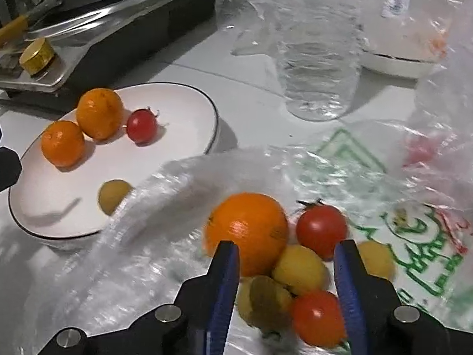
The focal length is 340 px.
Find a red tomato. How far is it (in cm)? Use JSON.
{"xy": [142, 125], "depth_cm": 24.7}
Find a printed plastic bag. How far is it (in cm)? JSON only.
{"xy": [424, 241], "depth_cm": 18.1}
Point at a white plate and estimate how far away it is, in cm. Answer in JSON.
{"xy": [186, 114], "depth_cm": 26.7}
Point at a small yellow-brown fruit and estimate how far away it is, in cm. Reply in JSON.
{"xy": [114, 194], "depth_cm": 18.5}
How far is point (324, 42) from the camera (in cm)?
23.3
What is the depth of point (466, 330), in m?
0.135
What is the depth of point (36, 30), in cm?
34.1
